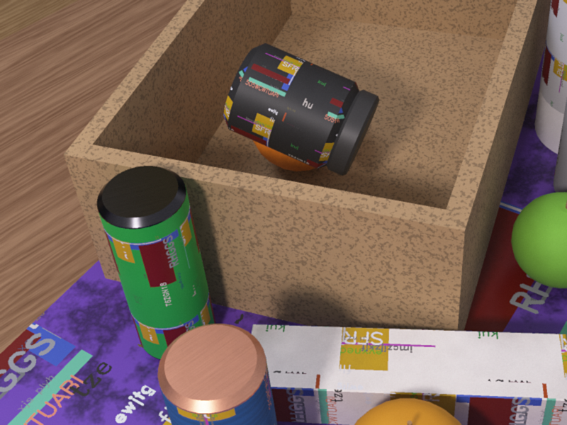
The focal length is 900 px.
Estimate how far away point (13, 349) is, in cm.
62.3
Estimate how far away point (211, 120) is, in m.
0.759
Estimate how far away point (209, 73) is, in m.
0.738
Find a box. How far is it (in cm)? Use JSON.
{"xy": [415, 368], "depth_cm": 53.8}
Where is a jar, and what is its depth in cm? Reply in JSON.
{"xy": [299, 109], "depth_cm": 60.2}
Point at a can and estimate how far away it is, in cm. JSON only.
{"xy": [156, 254], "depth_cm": 52.8}
